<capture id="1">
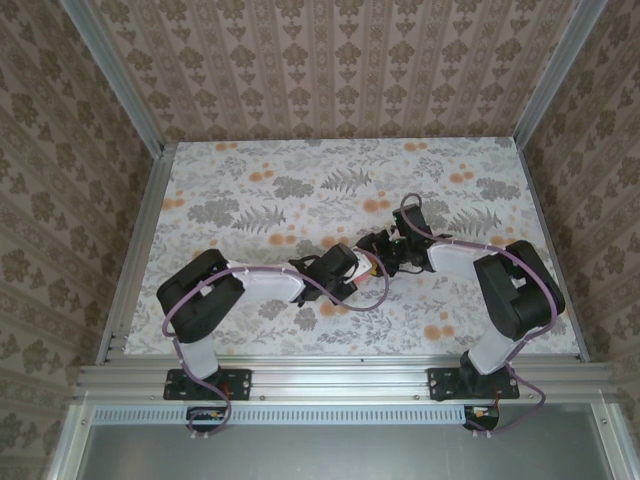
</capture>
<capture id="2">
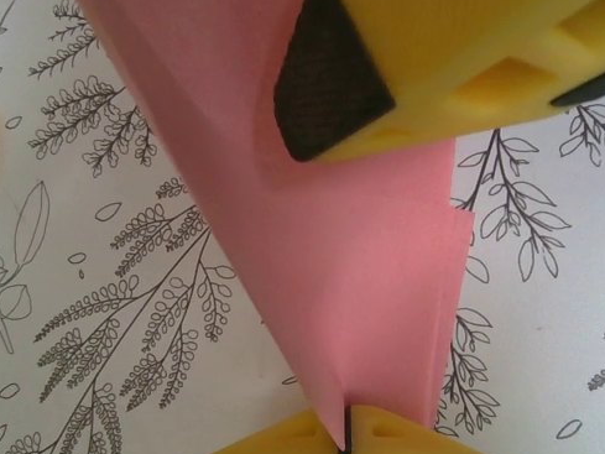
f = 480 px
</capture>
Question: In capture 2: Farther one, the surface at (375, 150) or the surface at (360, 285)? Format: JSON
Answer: {"result": "surface at (360, 285)"}

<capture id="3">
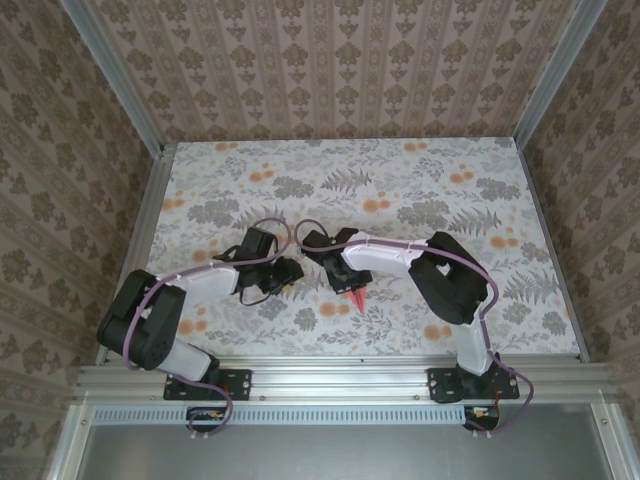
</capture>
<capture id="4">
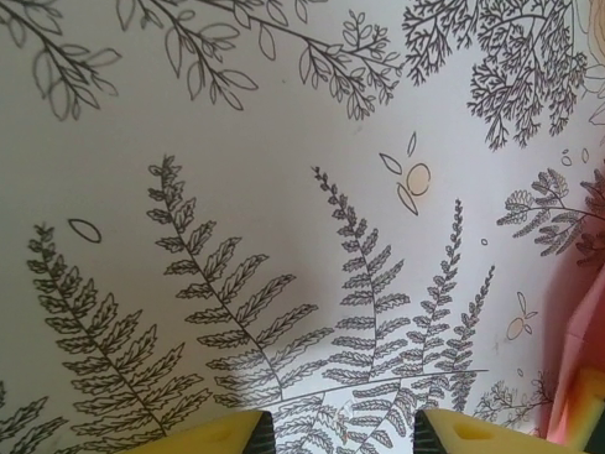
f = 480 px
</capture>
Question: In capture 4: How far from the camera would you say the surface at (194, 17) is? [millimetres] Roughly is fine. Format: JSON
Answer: {"result_mm": 73}

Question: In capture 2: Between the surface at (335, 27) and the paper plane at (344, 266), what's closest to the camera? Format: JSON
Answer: {"result": "surface at (335, 27)"}

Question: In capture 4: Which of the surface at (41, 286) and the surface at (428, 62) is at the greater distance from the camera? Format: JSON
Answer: {"result": "surface at (428, 62)"}

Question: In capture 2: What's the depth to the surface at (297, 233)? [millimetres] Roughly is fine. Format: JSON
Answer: {"result_mm": 98}

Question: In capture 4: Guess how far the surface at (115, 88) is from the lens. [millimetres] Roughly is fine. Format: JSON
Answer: {"result_mm": 70}

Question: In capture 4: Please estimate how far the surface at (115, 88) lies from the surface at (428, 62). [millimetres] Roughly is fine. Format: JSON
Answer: {"result_mm": 62}

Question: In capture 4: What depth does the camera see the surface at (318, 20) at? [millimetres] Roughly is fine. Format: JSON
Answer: {"result_mm": 84}

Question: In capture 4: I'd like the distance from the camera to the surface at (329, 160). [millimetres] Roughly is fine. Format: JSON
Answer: {"result_mm": 93}

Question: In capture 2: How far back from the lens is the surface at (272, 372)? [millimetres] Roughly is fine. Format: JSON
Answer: {"result_mm": 100}

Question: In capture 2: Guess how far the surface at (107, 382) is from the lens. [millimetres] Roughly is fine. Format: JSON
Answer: {"result_mm": 109}

